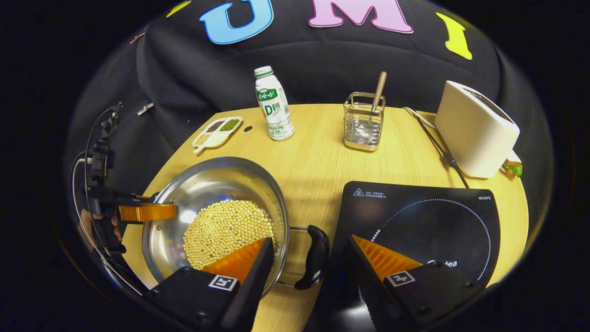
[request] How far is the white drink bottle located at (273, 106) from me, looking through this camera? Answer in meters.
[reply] 0.347 meters
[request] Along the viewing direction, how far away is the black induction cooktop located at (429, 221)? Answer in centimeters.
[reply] 14.6 centimeters
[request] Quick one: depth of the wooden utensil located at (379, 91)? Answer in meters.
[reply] 0.294 meters
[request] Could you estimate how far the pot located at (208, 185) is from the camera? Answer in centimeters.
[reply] 27.0 centimeters
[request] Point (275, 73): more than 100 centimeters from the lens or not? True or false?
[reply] false
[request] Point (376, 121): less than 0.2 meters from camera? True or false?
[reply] false
